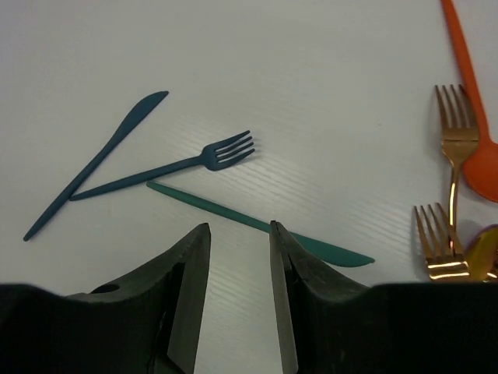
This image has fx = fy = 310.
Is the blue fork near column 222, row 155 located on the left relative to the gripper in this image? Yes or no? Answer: Yes.
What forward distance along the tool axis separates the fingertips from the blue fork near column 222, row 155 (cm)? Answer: 10.2 centimetres.
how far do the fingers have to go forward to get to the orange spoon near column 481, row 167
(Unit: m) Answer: 0.062 metres.
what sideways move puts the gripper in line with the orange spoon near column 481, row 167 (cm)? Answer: Right: 16.2 centimetres.
